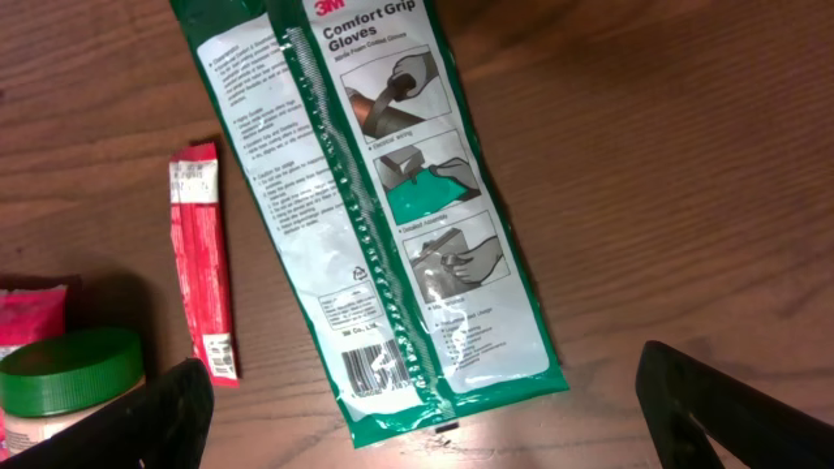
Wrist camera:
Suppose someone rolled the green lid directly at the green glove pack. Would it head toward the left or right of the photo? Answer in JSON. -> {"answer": "right"}
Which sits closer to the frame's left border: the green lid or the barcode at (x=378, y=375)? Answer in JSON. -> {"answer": "the green lid"}
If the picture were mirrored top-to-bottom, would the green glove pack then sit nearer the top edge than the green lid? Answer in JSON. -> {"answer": "no"}
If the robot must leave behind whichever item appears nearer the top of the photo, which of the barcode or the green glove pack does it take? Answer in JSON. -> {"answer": "the barcode"}
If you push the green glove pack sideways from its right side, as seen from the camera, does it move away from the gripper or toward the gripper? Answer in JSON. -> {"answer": "away from the gripper"}
